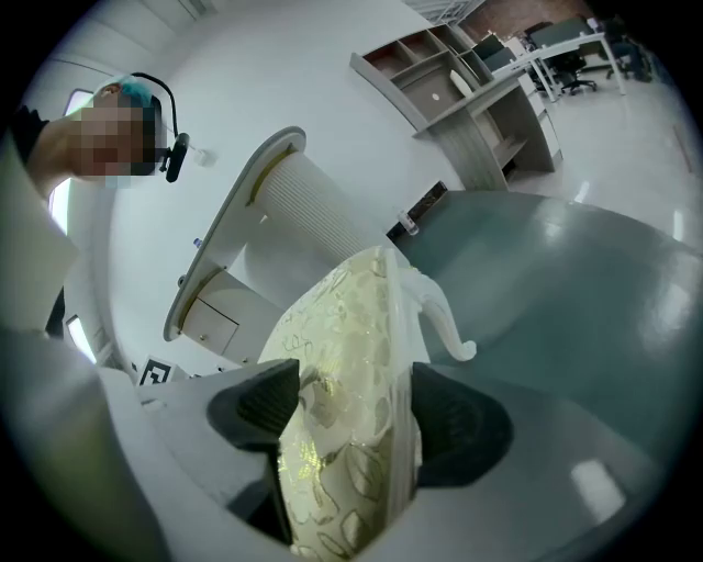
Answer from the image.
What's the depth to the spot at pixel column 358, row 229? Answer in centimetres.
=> 60.4
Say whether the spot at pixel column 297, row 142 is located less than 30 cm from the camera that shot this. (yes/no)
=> no
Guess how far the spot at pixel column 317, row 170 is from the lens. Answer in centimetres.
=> 53.2
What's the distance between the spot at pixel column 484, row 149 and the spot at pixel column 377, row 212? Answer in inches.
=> 27.9
